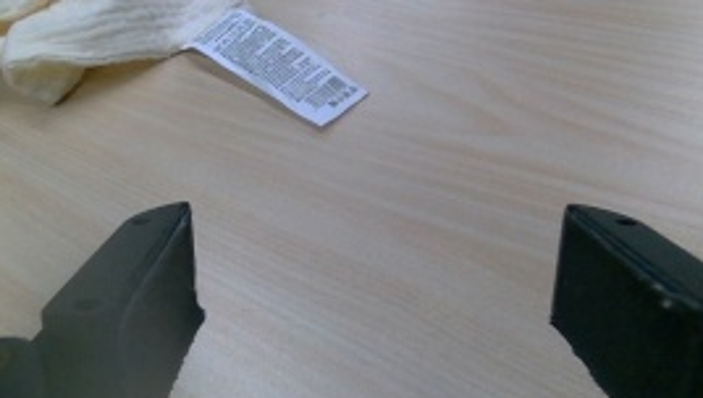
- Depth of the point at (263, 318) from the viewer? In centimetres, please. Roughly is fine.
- 16 centimetres
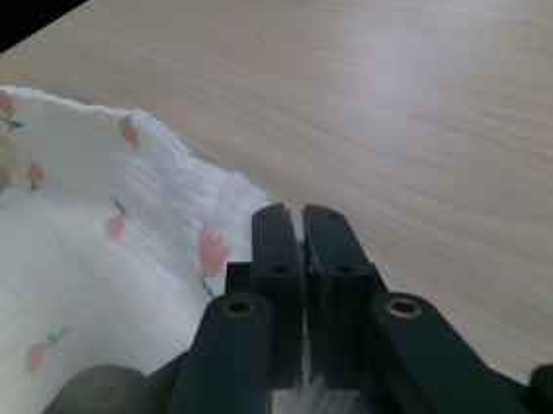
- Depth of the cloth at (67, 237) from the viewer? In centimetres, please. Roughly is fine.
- 25 centimetres
